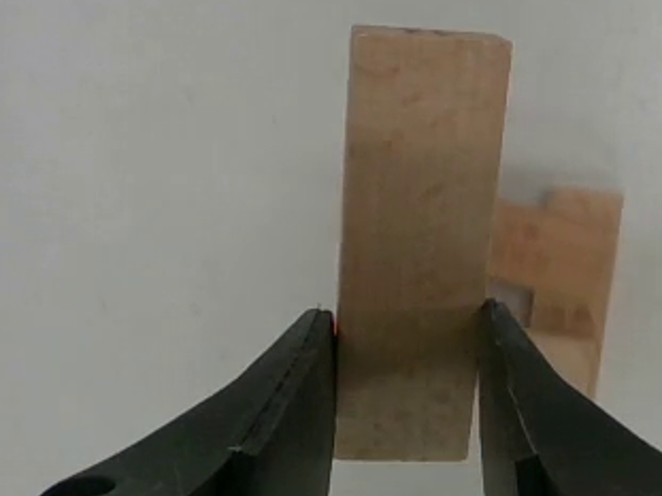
Input: Guess the length of the wood block at x=426, y=90. Answer in inches. Return JSON.
Output: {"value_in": 2.8}
Input: Teleop here, how wide is the wood block at x=426, y=90 so I can set the jaws (inches)? Return JSON.
Output: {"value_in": 0.9}
Input: Guess how far the wood block at x=426, y=90 is from the lens. Answer in inches. Return JSON.
Output: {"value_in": 5.2}
